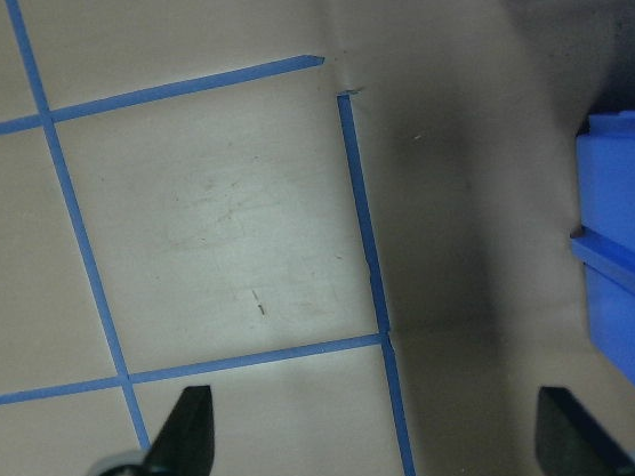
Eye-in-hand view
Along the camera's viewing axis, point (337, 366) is forty-seven centimetres out.
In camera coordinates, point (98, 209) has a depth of forty-five centimetres.
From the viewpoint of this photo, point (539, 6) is thirty-nine centimetres away.
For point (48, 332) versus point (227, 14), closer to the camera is point (227, 14).
